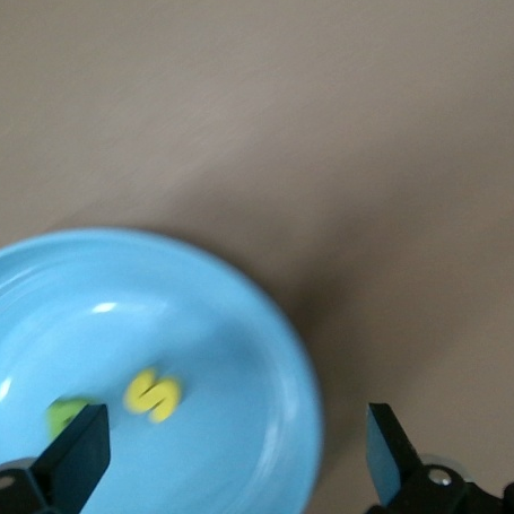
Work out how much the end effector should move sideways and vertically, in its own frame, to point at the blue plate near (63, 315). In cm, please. left 8.7cm / up 2.6cm
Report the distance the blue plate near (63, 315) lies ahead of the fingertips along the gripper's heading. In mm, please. approx. 46mm
